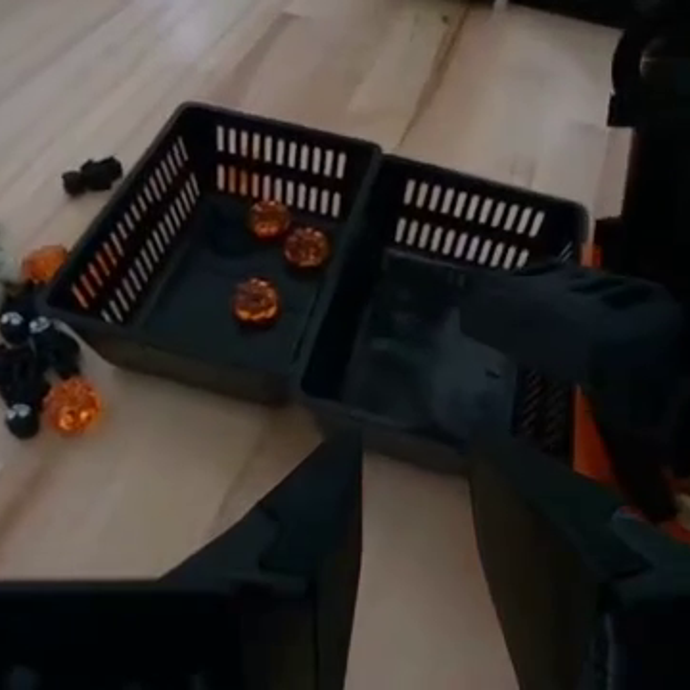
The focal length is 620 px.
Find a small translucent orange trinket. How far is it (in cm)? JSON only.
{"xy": [73, 401], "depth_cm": 27.5}
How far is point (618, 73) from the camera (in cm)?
20.9
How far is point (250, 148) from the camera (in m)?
0.34
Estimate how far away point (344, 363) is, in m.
0.31
